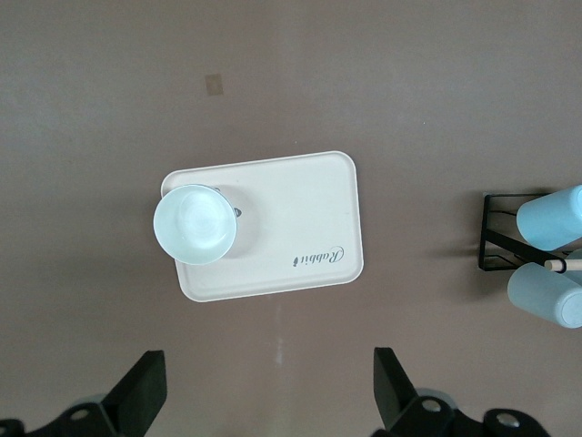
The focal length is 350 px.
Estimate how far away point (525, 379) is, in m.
0.662
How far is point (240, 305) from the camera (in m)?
0.605
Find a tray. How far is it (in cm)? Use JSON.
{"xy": [309, 208], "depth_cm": 57.1}
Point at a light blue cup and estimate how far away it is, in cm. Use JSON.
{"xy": [550, 216], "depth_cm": 45.4}
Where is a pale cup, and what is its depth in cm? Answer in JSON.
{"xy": [195, 224], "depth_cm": 55.3}
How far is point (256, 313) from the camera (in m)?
0.609
